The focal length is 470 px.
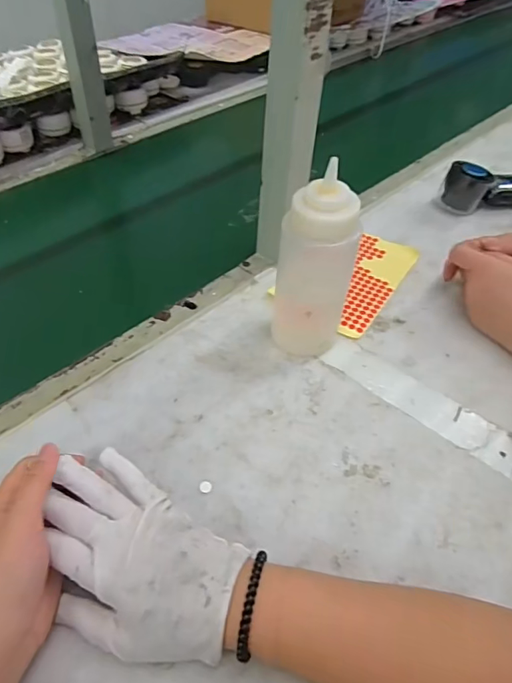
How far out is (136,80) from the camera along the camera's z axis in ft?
2.896

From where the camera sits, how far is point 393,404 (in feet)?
1.509

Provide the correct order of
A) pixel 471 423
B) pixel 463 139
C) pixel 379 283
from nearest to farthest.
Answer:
1. pixel 471 423
2. pixel 379 283
3. pixel 463 139

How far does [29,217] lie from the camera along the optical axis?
2.710 feet

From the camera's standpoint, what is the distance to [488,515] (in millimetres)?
386

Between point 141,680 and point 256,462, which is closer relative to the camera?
point 141,680

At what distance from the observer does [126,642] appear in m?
0.283

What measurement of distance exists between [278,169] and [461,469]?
343 millimetres

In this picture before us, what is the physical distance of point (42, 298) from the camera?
2.151ft

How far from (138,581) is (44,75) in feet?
3.070

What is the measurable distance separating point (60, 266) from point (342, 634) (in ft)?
1.930

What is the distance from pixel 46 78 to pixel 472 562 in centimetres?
99.3

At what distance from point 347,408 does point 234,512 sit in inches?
5.78

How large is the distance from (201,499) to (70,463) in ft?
0.364

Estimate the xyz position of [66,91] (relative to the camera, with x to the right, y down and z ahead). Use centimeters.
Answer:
(-34.0, -44.6, 78.3)

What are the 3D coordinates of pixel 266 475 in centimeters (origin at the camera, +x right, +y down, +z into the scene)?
(0.6, 11.1, 39.6)

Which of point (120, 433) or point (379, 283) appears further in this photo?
point (379, 283)

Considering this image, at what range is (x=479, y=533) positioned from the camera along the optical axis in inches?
14.78

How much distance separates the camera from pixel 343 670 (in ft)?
0.894

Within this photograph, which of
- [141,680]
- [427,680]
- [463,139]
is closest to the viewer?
[427,680]

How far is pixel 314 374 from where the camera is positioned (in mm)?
474

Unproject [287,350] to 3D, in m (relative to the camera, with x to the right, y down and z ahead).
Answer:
(0.030, 0.008, 0.487)

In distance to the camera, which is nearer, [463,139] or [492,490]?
[492,490]
